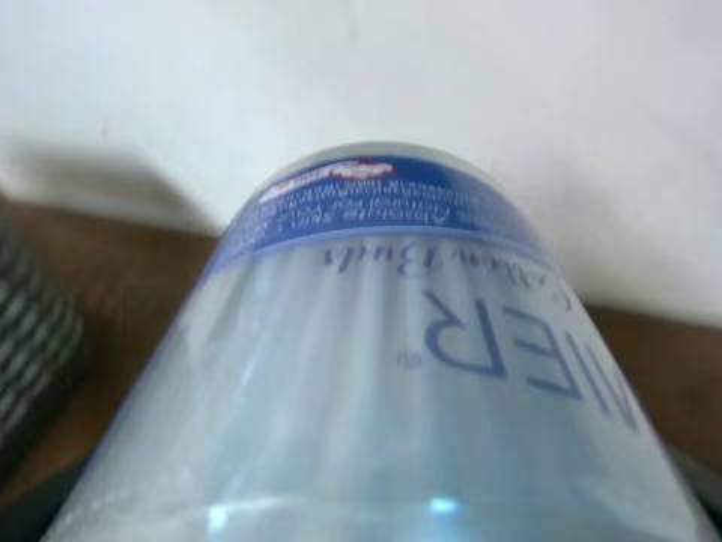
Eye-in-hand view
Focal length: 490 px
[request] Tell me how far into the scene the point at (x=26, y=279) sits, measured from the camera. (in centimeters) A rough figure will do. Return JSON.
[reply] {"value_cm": 47}
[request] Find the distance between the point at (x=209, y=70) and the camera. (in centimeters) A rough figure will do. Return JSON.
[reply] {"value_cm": 48}
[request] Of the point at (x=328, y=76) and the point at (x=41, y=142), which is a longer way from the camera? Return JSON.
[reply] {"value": "point at (x=41, y=142)"}
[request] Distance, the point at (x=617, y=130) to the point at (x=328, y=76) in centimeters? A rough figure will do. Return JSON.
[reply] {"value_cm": 25}
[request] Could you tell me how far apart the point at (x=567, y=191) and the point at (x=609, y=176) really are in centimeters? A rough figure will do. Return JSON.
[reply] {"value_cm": 4}
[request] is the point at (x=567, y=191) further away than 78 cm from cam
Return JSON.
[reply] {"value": false}
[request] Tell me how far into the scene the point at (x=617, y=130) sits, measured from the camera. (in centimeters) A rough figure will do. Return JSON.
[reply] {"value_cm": 38}
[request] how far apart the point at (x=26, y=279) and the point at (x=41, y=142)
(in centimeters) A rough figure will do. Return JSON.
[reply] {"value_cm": 30}
